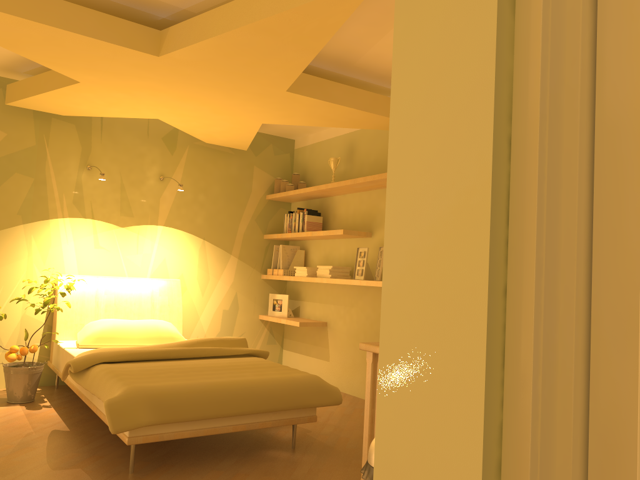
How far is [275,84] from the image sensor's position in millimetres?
3428

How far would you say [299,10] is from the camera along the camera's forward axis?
2.45m

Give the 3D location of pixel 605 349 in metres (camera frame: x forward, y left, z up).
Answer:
(1.14, -0.59, -0.23)

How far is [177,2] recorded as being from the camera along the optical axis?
296 cm

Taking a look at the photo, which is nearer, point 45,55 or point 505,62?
point 505,62

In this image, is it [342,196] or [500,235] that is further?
[342,196]

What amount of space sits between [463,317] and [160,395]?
71.3 inches

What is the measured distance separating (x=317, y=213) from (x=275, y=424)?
251 centimetres

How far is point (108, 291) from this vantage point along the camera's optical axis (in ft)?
15.1

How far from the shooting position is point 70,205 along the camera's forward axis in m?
4.56

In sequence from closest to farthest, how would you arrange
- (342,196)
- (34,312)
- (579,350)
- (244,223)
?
(579,350), (34,312), (342,196), (244,223)

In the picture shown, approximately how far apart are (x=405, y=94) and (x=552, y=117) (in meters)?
0.39

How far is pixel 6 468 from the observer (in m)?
2.62

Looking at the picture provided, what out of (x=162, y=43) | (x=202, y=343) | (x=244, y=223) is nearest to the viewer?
(x=162, y=43)

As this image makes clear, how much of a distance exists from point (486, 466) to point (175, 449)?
2.29m

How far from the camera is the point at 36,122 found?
4.43m

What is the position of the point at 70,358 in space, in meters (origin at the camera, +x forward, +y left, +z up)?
(3.69, 1.66, -0.79)

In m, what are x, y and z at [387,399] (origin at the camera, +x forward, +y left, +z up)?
(1.40, -0.17, -0.40)

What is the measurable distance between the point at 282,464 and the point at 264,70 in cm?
217

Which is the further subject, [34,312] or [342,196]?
[342,196]

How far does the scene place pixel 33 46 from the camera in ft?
9.93

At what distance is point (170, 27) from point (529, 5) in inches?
91.3

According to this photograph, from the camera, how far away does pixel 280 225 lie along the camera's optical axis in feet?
18.6
